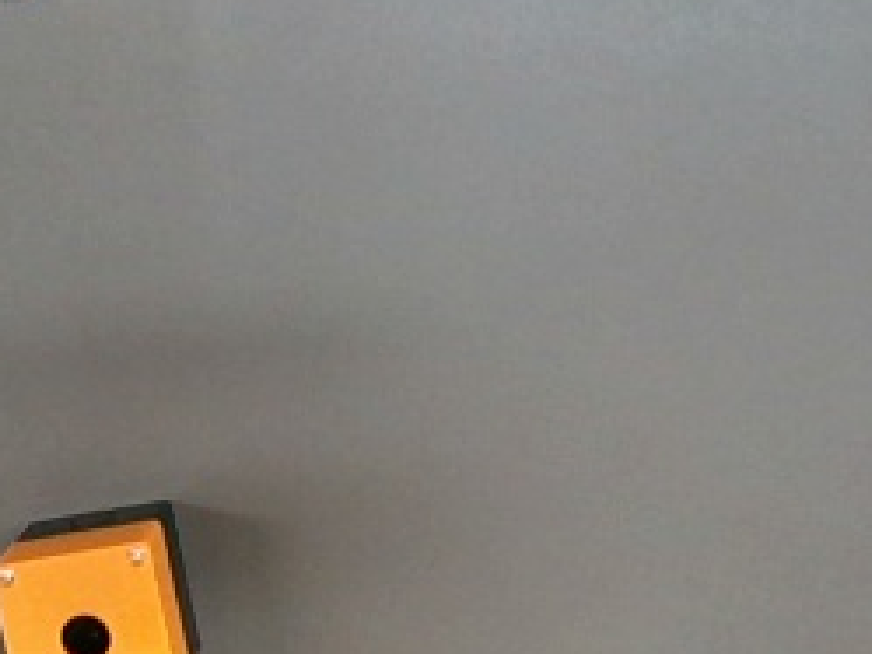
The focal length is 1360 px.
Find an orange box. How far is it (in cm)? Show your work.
Pixel: (92, 599)
Endpoints: (2, 633), (188, 602)
Span in pixels = sqrt((188 - 2)**2 + (633 - 602)**2) = 189 px
Actual span ~ 8.2 cm
Distance from the camera = focal length * actual span / span in pixels = 1360 * 8.2 / 189 = 59.0 cm
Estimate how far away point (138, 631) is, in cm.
59.2
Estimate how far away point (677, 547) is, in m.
0.65
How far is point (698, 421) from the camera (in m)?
0.64
